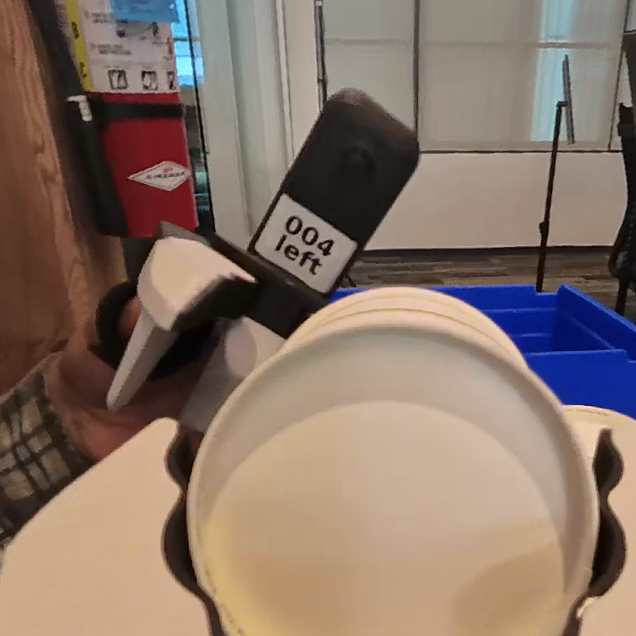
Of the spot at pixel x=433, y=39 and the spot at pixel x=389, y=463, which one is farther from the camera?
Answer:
The spot at pixel x=433, y=39.
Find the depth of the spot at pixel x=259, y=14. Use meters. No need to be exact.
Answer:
It's about 4.6 m away.
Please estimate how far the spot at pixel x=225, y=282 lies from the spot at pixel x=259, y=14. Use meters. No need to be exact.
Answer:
Straight line: 4.8 m.
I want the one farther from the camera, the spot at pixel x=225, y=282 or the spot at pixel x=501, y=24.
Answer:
The spot at pixel x=501, y=24, I'd say.
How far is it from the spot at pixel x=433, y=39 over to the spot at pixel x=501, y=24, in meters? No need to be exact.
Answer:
Looks like 0.5 m.
